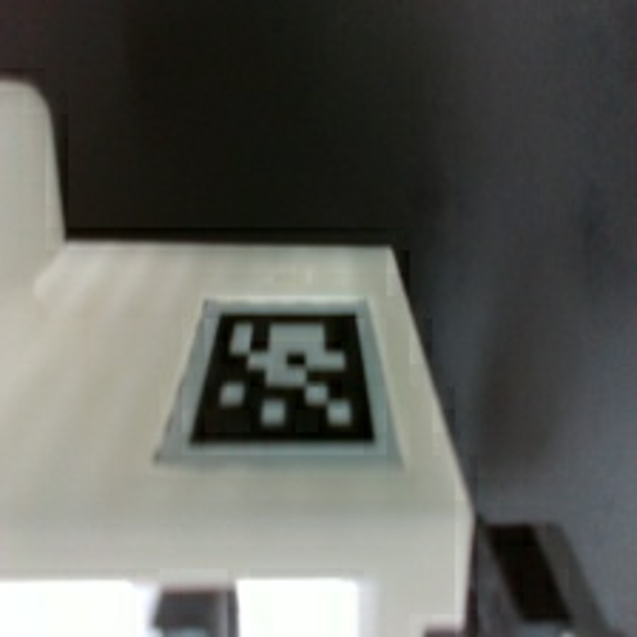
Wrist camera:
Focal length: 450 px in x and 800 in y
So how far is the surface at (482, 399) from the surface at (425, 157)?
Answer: 3.0cm
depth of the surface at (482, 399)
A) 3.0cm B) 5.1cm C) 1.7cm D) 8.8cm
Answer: D)
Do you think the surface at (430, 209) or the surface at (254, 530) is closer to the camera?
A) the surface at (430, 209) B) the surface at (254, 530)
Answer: B)
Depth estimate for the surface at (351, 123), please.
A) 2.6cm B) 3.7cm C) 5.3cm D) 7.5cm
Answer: D)
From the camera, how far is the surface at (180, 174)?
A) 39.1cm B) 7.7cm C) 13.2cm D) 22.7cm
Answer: B)
